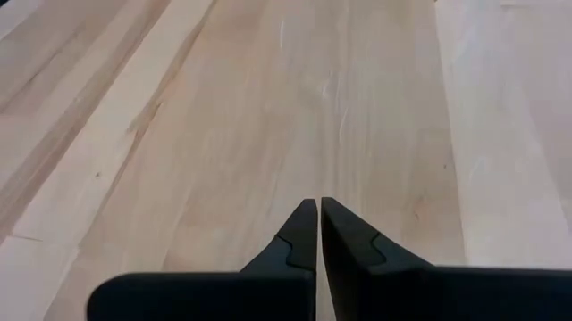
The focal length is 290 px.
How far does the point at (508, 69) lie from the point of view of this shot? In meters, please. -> About 0.189 m.
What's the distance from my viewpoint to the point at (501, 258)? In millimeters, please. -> About 129 mm.
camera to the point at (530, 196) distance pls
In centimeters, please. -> About 14.3 cm.
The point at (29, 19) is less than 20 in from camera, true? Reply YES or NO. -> YES.
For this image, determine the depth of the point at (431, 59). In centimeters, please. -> About 20.1 cm.
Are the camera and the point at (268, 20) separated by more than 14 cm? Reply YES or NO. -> YES.
